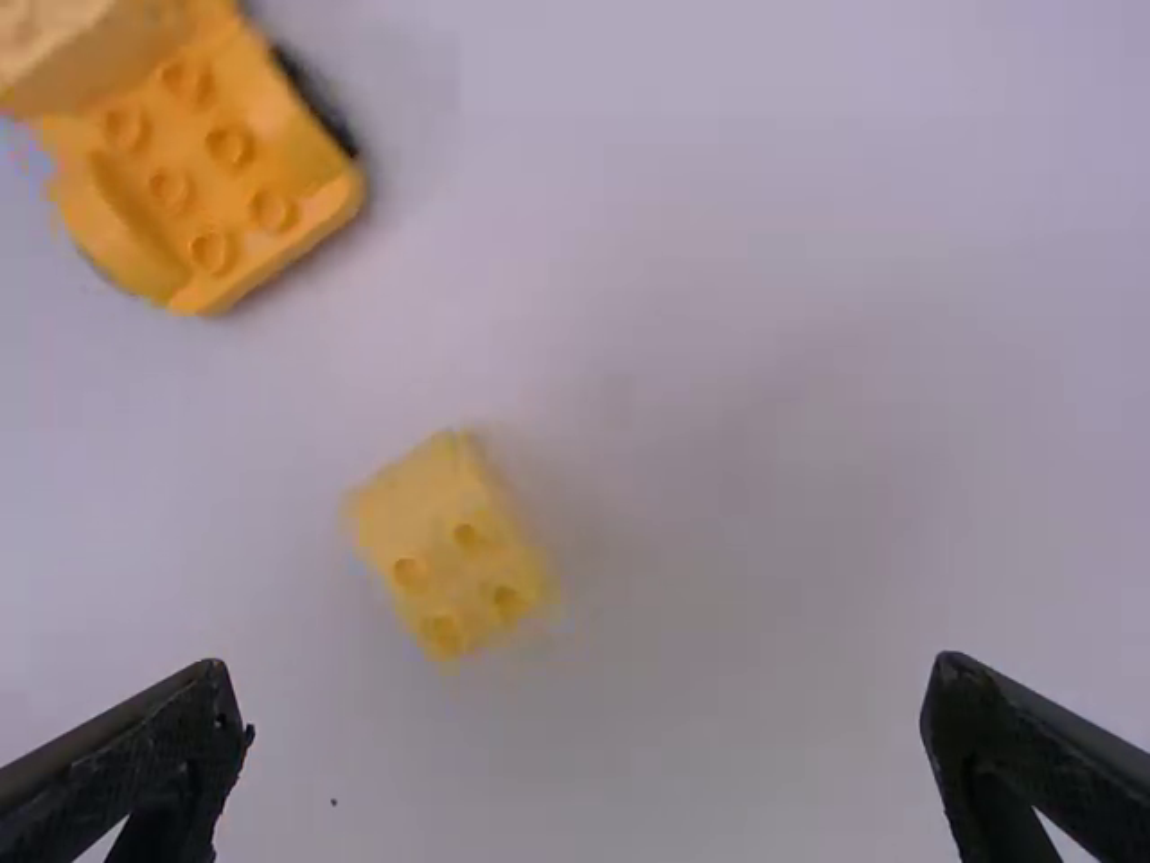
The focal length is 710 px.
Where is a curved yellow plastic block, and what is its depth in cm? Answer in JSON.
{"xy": [433, 520], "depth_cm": 15.9}
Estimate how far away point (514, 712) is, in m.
0.185
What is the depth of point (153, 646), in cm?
18.5
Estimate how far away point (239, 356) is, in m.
0.176
